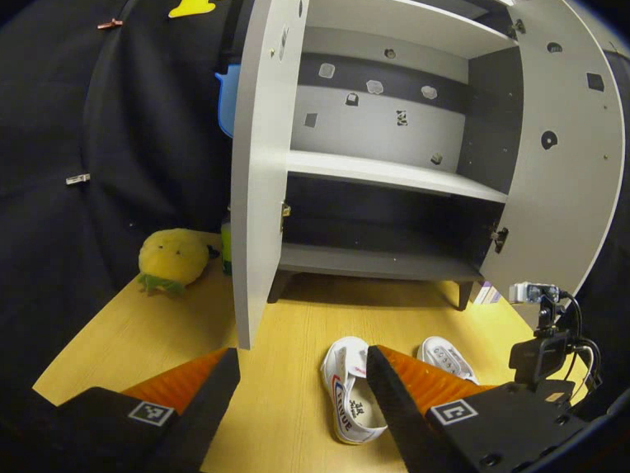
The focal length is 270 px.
From where the picture was taken, point [457, 256] is about fifty-seven centimetres away.
The camera's distance to the yellow plush toy at [173, 258] comes out to fifty centimetres.
The actual distance between the yellow plush toy at [173, 258] and the shoe cabinet at [383, 176] is close to forty-five centimetres.
The range from the camera to the shoe cabinet at [383, 176] is forty-two centimetres.
The distance from the camera to point [514, 136] is forty centimetres.
